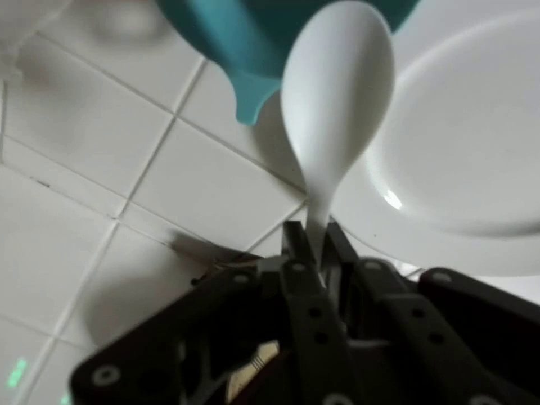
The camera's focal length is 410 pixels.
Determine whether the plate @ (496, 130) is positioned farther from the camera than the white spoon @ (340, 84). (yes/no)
yes
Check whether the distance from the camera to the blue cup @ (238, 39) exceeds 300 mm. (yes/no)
no
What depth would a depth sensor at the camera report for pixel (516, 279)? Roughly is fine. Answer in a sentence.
The camera is separated from pixel (516, 279) by 317 mm.
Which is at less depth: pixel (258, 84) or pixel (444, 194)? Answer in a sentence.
Of pixel (258, 84) and pixel (444, 194), the shallower in depth is pixel (258, 84).
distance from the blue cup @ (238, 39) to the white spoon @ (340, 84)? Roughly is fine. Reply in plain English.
Straight-line distance, the blue cup @ (238, 39) to the white spoon @ (340, 84): 58 mm.
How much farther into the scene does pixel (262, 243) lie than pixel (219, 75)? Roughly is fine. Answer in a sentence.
With pixel (219, 75) set to zero depth, pixel (262, 243) sits at 113 mm.
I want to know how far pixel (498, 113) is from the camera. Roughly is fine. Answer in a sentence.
Relative to the camera, pixel (498, 113) sits at a depth of 215 mm.
